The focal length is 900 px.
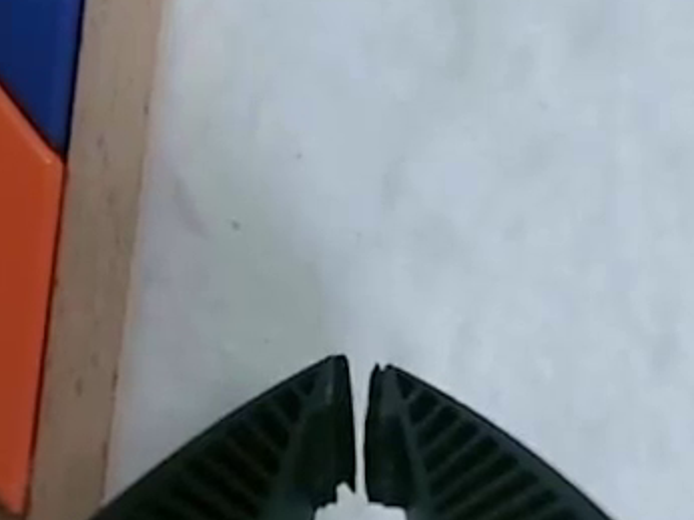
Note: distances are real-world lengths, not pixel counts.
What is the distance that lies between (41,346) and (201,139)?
3.5 centimetres

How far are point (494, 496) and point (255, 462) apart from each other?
0.03 meters

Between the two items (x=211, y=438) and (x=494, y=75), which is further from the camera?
(x=494, y=75)

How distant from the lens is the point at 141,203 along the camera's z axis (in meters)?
0.13

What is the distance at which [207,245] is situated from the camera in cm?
13.0

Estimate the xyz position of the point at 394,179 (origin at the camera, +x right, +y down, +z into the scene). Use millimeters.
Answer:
(7, -12, 131)

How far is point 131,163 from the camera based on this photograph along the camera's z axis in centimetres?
11.9

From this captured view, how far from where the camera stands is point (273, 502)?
99 mm

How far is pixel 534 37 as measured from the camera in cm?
12.9

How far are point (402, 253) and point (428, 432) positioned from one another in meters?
0.03

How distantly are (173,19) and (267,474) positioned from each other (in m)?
0.06

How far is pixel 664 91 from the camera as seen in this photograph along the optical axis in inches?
5.16

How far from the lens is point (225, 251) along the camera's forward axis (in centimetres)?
13.1

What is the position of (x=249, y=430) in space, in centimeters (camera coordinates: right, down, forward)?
(-1.2, 2.1, 11.1)

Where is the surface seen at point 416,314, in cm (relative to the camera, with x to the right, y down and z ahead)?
(1.0, 0.8, 13.3)

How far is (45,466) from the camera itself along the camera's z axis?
0.408 ft

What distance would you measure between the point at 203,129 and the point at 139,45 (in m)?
0.01

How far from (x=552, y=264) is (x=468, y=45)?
3.4 centimetres

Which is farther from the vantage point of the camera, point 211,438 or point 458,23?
point 458,23

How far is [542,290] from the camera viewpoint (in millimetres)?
134

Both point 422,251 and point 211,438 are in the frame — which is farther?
point 422,251
